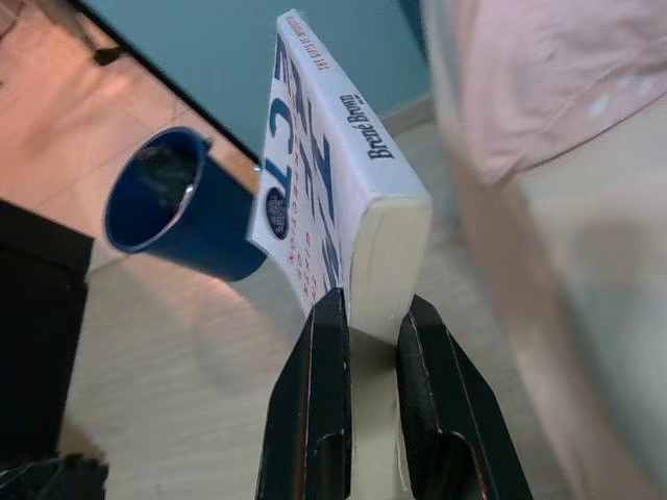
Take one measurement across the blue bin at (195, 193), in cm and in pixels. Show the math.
Physical size ~ 26.7 cm
Edge pixels: (177, 263), (209, 145)
Size in the image = sqrt((209 - 177)**2 + (263 - 145)**2) = 122 px
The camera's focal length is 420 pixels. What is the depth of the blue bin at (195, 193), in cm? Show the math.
Depth = focal length * physical size / size in the image = 420 * 26.7 / 122 = 91.9 cm
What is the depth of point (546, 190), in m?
0.29
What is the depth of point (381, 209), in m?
0.07
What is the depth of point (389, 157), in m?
0.08
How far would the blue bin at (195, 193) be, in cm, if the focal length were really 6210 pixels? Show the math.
Depth = focal length * physical size / size in the image = 6210 * 26.7 / 122 = 1359.1 cm
